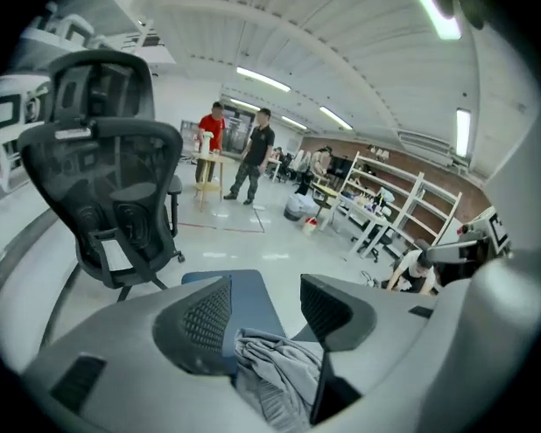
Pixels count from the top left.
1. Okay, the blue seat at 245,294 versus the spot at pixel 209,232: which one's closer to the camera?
the blue seat at 245,294
